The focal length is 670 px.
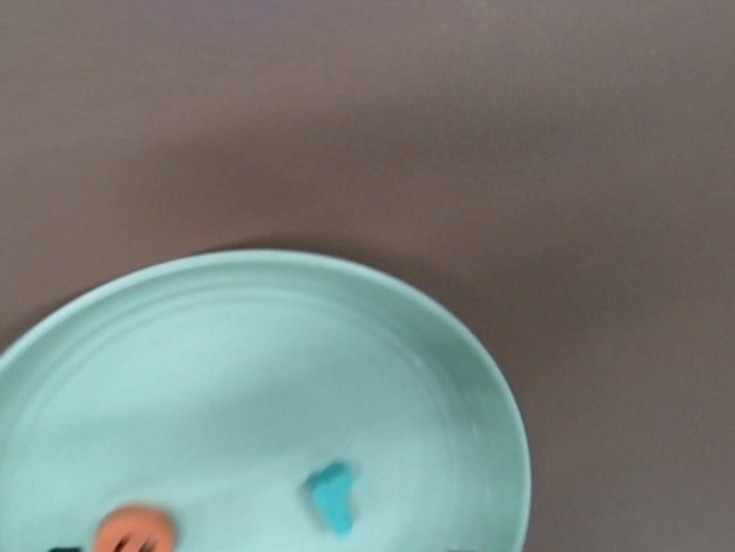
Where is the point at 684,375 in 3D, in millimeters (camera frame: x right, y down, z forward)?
(127, 40, 275)

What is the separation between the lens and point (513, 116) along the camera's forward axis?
0.752 ft

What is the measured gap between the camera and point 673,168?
0.824 feet

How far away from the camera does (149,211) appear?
0.202 meters

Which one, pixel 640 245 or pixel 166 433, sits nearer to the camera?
pixel 166 433

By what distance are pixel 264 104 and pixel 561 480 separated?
0.186m

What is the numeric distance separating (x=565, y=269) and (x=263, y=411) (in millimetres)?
120

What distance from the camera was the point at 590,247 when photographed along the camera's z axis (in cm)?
24.9

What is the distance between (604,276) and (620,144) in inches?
1.86

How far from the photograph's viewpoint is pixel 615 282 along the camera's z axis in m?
0.255

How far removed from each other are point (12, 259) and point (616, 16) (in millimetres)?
208

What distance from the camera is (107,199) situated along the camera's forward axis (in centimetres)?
19.8

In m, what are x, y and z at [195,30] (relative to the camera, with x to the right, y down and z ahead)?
(-0.050, -0.071, 0.195)

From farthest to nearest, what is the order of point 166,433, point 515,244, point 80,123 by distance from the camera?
point 515,244
point 166,433
point 80,123

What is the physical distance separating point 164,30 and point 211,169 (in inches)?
1.62

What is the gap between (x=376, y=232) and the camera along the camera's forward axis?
0.224 metres

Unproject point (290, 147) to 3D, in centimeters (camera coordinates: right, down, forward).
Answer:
(-2.4, -4.0, 21.0)

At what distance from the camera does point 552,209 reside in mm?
241

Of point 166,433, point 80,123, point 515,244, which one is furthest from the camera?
point 515,244

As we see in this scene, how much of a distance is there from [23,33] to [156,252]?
71 mm

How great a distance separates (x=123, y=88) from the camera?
0.633 ft

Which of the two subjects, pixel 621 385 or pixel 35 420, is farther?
pixel 621 385

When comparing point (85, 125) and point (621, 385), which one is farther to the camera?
point (621, 385)
